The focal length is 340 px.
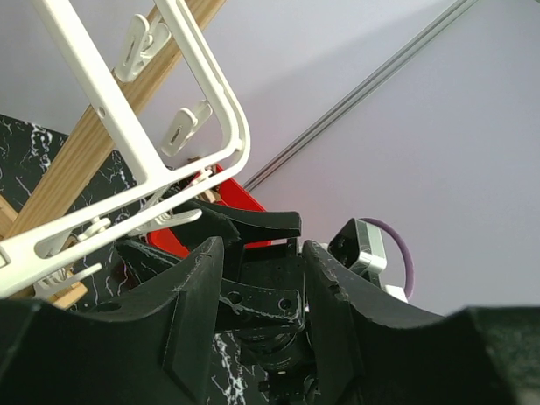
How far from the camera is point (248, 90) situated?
34.42 inches

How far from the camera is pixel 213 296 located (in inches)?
5.15

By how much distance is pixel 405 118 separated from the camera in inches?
37.44

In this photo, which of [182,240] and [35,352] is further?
[182,240]

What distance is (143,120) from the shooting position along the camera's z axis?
827mm

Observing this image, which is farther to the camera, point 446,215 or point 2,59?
point 446,215

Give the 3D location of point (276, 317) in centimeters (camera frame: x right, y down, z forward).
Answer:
(0.4, 7.4, 21.8)

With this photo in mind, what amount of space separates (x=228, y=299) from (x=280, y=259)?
0.06 m

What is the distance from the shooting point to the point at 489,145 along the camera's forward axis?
0.81 metres

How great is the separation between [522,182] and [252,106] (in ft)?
2.21

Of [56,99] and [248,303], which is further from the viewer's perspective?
[56,99]

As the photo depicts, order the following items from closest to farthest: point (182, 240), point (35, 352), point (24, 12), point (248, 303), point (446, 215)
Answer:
point (35, 352), point (248, 303), point (182, 240), point (24, 12), point (446, 215)

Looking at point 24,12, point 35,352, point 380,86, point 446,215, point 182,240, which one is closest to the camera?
point 35,352

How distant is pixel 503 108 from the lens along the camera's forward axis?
2.664 ft

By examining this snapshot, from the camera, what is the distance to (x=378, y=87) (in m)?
1.01

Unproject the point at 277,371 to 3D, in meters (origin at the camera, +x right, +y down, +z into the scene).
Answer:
(0.007, 0.159, 0.318)

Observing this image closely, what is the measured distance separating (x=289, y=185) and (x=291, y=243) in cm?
87.2

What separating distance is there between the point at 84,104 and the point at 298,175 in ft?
2.11

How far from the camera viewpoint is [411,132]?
93.4 cm

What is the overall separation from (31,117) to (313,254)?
0.81 metres

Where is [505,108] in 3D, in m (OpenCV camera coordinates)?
(0.560, -0.225, 0.809)

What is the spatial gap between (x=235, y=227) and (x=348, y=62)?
809 millimetres

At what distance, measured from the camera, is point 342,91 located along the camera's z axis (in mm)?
1018
